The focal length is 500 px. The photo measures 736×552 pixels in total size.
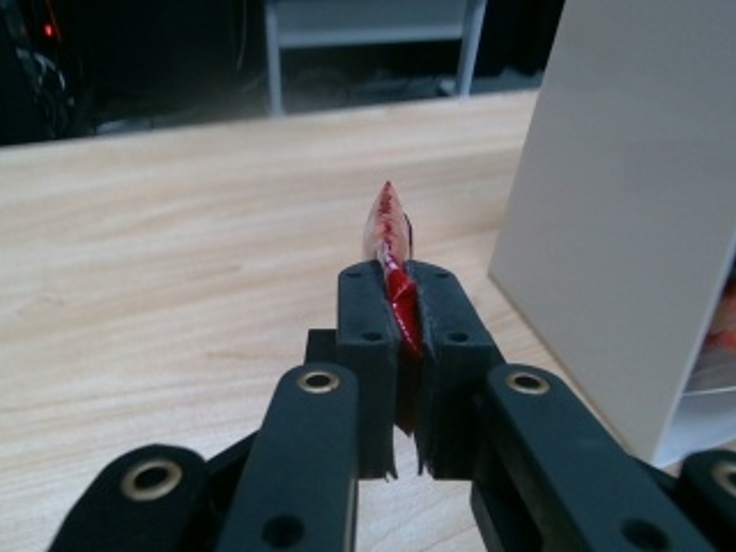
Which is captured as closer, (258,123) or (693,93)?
(693,93)

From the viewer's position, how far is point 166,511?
1.99 inches

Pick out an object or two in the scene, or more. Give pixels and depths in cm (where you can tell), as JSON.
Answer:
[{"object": "box wall", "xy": [635, 196], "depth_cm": 18.2}, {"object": "sachet", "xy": [389, 247]}]

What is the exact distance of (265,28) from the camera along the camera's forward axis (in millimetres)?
1574

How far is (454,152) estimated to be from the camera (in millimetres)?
389

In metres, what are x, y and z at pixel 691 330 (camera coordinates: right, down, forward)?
(0.109, 0.018, 0.173)

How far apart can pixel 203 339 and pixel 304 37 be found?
1.630 metres

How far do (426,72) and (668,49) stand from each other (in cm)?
202.5

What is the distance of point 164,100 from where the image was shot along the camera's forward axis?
161.0cm

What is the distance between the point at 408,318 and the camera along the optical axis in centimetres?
9.3

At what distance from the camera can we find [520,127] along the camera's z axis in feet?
1.404

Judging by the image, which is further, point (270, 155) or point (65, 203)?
point (270, 155)

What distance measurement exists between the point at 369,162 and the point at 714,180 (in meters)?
0.247

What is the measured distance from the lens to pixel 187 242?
0.291 metres

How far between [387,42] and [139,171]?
180.4cm

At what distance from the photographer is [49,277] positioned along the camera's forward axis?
0.262m

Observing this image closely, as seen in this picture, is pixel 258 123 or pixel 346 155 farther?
pixel 258 123

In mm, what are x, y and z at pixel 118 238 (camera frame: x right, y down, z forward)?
(-149, -23, 291)
